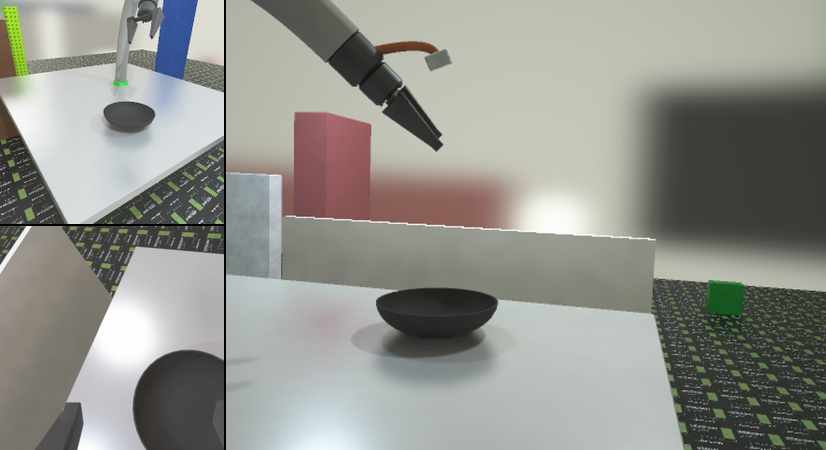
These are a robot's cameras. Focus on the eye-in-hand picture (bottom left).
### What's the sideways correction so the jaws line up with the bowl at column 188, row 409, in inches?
Right 4.1 inches

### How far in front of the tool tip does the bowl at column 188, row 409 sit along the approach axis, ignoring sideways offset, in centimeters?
19.7 centimeters

